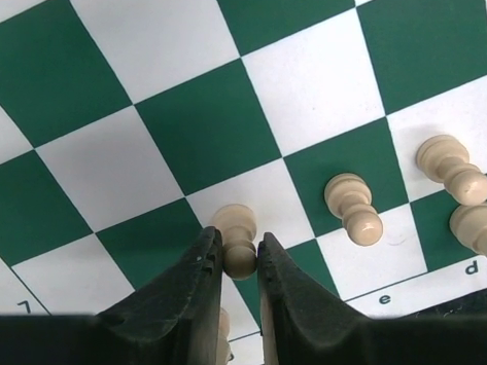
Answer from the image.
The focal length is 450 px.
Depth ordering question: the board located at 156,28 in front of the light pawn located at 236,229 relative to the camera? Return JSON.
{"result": true}
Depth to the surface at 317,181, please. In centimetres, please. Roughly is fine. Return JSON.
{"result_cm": 16}
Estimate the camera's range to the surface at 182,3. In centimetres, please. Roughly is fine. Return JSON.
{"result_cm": 13}
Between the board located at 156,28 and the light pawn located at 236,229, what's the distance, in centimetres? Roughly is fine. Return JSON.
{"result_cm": 7}
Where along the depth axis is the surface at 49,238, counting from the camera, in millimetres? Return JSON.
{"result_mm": 163}
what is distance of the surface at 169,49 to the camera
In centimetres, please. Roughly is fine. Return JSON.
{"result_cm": 13}
